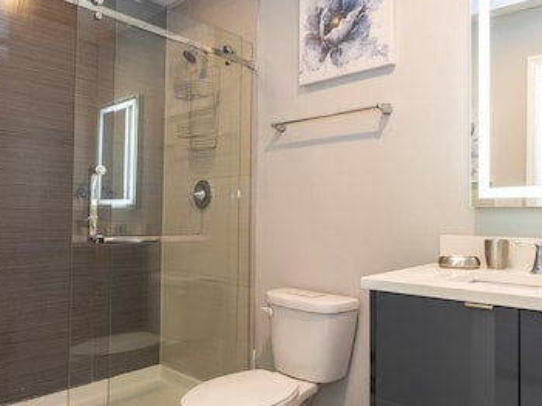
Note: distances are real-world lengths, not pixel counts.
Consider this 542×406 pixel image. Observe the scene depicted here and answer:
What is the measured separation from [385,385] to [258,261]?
1160 mm

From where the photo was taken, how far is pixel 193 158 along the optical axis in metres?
2.29

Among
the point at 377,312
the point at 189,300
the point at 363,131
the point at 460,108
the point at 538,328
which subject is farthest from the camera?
the point at 189,300

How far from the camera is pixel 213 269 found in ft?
7.64

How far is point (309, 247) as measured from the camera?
6.87ft

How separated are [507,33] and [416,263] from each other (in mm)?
908

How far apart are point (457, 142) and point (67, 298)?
2.09m

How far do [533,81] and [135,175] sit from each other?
67.7 inches

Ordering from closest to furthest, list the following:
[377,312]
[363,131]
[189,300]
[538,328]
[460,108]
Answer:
1. [538,328]
2. [377,312]
3. [460,108]
4. [363,131]
5. [189,300]

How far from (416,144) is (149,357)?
1.62 meters

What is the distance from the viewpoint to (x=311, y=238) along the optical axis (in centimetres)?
209

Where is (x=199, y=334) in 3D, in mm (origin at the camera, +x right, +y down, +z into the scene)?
(-355, 672, 2294)

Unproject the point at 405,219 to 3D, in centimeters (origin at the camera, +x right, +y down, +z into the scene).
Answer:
(55, 7, 174)

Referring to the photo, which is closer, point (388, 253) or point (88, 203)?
point (388, 253)

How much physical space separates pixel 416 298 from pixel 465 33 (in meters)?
1.03

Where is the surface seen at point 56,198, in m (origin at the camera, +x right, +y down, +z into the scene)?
(-1.11, -0.02, 2.42)

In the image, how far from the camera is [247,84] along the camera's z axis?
2370mm

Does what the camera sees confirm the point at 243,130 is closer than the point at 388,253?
No

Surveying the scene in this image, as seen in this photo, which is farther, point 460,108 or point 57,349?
point 57,349

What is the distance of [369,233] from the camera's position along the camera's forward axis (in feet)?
6.10

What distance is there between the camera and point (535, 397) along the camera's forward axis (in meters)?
0.99

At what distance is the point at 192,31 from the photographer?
2.29 m

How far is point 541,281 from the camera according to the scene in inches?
51.7
